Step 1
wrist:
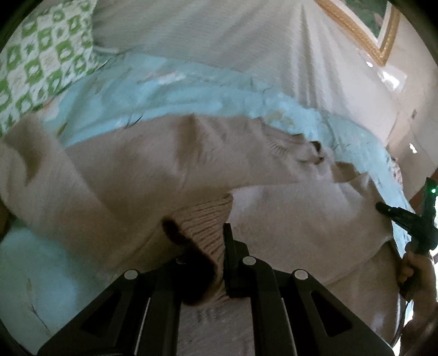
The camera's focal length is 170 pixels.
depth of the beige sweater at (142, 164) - 0.172 m.
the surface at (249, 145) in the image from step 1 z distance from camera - 0.233 m.
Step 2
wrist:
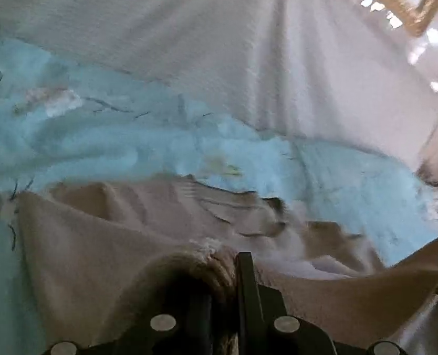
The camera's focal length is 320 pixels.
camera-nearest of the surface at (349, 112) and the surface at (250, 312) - The surface at (250, 312).
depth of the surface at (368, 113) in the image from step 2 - 0.752 m.
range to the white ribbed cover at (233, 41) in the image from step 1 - 0.287 m.
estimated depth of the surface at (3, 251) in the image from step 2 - 0.204 m.
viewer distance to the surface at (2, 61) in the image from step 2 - 0.323 m.
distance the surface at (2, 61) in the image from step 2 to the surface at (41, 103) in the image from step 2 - 0.092 m.
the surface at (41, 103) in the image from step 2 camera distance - 0.328 m.
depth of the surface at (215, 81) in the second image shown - 0.522 m.
